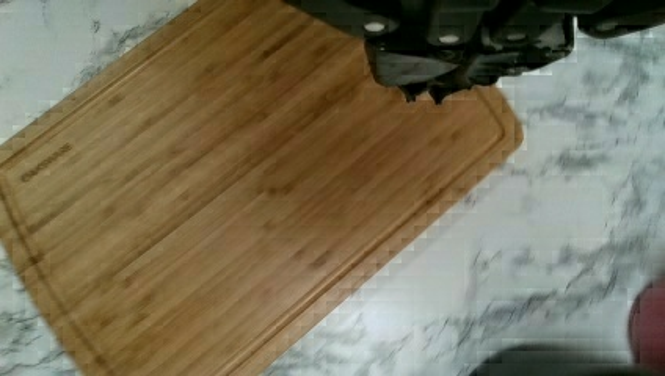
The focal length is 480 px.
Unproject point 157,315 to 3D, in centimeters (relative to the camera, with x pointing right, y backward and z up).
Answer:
(-14.8, -39.4, -10.8)

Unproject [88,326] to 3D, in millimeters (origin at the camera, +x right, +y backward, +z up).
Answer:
(-203, -393, -116)

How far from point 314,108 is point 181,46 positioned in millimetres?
137

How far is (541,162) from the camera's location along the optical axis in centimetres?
43.8

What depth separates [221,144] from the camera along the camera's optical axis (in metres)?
0.42

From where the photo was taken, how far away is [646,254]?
0.42 metres

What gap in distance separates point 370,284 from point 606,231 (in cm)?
21.3

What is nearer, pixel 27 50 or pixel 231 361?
pixel 231 361

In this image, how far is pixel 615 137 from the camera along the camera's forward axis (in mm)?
444

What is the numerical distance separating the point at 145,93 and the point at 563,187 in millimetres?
384

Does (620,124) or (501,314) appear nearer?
(501,314)

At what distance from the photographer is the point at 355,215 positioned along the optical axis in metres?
0.41

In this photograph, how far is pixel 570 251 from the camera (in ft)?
1.39

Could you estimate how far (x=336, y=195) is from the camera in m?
0.41

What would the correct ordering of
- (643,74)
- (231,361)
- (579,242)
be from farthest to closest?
(643,74)
(579,242)
(231,361)

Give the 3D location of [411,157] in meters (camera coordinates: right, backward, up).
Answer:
(0.063, -0.423, 0.022)

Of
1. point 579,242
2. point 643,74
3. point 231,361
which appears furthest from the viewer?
point 643,74

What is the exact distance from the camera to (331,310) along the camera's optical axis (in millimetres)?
401

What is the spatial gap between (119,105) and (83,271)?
0.482 feet

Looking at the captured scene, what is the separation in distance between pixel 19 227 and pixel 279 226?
0.726 feet

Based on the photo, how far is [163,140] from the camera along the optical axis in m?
0.43

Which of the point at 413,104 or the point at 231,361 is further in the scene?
the point at 413,104

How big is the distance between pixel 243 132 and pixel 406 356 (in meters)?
0.24
